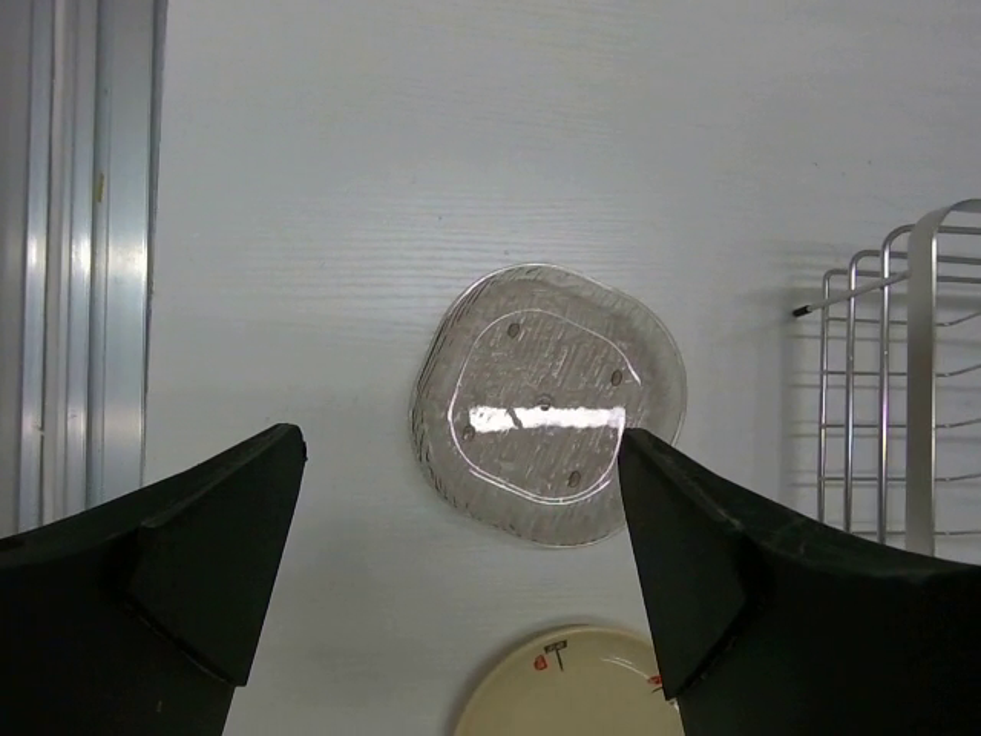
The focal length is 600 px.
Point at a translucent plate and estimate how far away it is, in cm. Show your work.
Pixel: (546, 361)
Edges: (499, 527), (597, 282)
Span in the image = √((597 - 499)² + (527 - 282)²) = 264 px
Actual span ≈ 14.6 cm
Depth = focal length · actual span / span in the image = 600 · 14.6 / 264 = 33.2 cm
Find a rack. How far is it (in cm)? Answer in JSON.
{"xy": [925, 282], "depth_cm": 25.2}
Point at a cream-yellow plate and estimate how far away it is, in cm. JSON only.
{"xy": [580, 681], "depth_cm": 33.4}
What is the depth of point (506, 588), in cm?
33.5
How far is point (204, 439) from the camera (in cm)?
31.9
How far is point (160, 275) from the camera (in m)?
0.322
